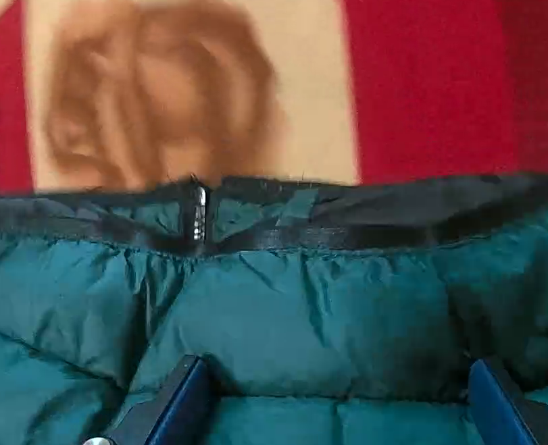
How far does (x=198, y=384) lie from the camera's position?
109 millimetres

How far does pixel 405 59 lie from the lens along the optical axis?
0.532 feet

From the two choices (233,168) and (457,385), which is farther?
(233,168)

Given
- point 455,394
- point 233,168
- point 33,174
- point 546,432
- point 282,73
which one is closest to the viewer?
point 546,432

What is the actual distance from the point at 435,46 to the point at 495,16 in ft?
0.098

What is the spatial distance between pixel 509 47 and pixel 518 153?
4.6cm

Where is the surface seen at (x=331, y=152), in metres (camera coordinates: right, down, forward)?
(0.026, -0.032, 0.189)

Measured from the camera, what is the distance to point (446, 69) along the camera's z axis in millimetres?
156

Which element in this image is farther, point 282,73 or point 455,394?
point 282,73

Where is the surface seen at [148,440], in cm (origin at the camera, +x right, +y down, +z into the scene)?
(-2.8, 4.5, 7.7)

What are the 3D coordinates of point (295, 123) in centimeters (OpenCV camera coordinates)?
(0.9, -4.7, 19.3)

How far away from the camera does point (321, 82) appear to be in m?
0.182

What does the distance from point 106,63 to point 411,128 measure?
186mm

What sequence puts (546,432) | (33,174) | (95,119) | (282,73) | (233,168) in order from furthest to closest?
(33,174) > (95,119) > (233,168) > (282,73) > (546,432)

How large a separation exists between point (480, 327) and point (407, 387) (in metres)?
0.028

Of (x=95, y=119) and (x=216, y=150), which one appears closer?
(x=216, y=150)

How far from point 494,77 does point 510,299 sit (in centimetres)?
9.6

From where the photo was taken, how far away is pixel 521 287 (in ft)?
0.344

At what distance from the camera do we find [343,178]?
18.9 centimetres

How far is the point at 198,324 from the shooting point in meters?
0.129

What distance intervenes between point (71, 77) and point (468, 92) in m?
0.245

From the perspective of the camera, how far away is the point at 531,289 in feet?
0.341

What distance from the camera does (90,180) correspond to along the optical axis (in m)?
0.265
